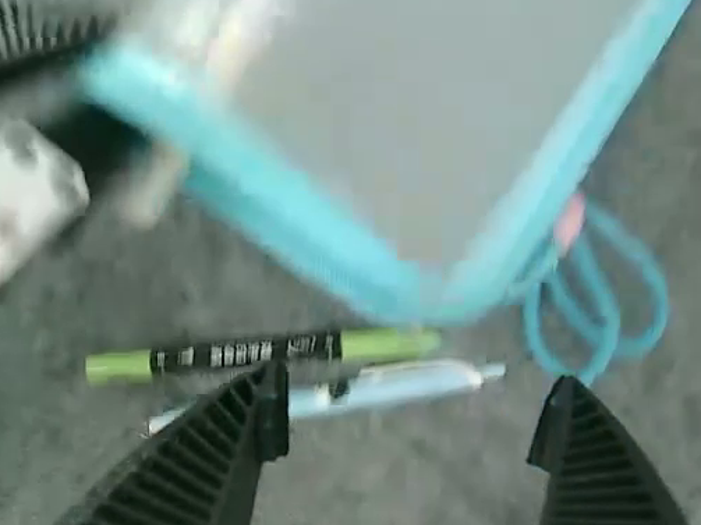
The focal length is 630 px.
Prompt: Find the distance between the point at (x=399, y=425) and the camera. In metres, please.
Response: 0.269 metres.

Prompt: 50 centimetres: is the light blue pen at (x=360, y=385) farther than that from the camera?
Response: Nope.

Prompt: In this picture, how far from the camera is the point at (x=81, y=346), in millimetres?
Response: 252 millimetres.

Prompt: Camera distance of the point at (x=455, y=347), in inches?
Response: 10.4 inches.

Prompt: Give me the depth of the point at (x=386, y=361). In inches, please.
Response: 10.3 inches.

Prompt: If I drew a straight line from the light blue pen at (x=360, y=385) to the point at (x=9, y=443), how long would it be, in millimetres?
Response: 148 millimetres.

